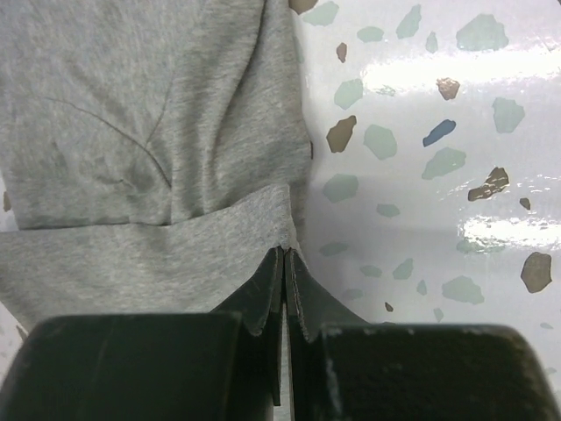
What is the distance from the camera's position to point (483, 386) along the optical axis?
3.0 centimetres

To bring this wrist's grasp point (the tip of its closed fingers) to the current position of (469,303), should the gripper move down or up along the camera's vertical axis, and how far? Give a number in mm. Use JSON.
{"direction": "down", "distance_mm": 27}

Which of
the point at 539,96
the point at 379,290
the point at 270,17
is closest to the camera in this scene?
the point at 539,96

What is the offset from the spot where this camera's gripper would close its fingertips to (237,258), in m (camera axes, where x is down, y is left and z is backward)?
(0.005, 0.025, -0.036)

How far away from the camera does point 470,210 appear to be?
16.4cm

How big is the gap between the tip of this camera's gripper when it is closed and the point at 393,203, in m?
0.066

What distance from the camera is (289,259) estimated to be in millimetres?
127

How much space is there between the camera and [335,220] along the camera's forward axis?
189 millimetres

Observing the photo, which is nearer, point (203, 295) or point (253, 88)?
point (253, 88)

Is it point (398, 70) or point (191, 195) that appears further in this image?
point (191, 195)

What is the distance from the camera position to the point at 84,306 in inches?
9.92

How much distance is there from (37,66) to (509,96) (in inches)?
10.45

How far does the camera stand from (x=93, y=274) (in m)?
0.238

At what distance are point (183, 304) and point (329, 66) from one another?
0.161m

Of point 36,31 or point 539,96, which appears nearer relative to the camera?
point 539,96

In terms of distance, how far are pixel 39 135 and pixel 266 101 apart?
0.561ft

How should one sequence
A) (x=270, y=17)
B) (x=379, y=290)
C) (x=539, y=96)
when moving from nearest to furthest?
(x=539, y=96) < (x=270, y=17) < (x=379, y=290)

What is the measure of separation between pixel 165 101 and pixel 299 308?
0.146 meters

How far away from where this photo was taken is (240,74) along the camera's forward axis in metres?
0.172

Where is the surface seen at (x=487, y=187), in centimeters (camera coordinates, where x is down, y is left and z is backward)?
(-1.3, -9.3, -15.9)

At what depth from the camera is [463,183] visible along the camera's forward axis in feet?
0.531

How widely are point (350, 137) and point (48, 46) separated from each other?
192 millimetres

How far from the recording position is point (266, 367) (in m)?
0.050

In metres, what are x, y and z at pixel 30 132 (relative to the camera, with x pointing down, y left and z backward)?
(-0.058, 0.179, -0.237)

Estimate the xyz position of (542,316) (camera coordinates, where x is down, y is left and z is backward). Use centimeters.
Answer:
(4.8, -12.3, -16.5)

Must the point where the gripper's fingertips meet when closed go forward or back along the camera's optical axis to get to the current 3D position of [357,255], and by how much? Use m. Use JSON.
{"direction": "forward", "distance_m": 0.041}

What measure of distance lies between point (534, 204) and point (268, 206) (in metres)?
0.121
